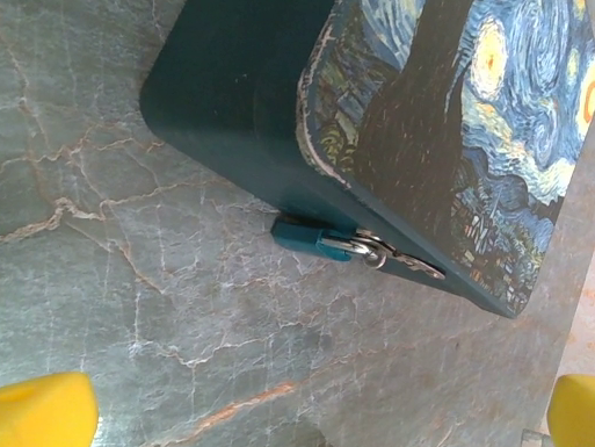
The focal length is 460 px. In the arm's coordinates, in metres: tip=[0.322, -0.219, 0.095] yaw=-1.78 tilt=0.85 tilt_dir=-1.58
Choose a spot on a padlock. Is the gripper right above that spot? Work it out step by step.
Padlock: at (304, 235)
Going straight down, the gripper lands at: (130, 284)
Gap right in the picture ≈ 0.061 m
Gap up in the picture ≈ 0.006 m
Picture right, in the arm's axes = (cos(yaw), sin(yaw)) = (cos(-1.78), sin(-1.78)) = (-0.208, -0.978)
Picture up, in the arm's axes = (-sin(yaw), cos(yaw)) = (0.978, -0.208)
Move = gap right · picture right + gap up · picture up = 0.061 · (-0.208, -0.978) + 0.006 · (0.978, -0.208) = (-0.007, -0.061) m
New position = tip + move = (0.322, -0.219) + (-0.007, -0.061) = (0.315, -0.280) m
Length of the move = √((-0.007)² + (-0.061)²) = 0.061 m
Lined up (within 0.02 m)? 0.061 ≥ 0.02, so no
